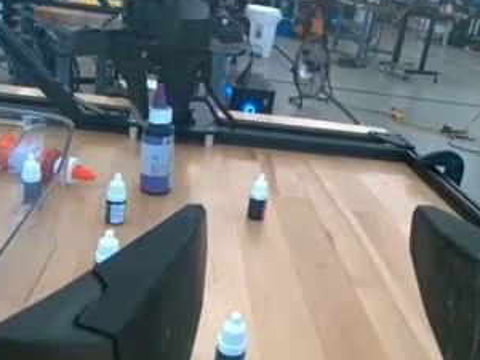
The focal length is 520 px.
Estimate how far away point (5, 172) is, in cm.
56.5
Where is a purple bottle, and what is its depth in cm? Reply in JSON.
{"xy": [159, 132], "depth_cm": 55.7}
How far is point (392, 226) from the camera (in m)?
0.60
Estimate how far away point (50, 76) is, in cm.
71.4
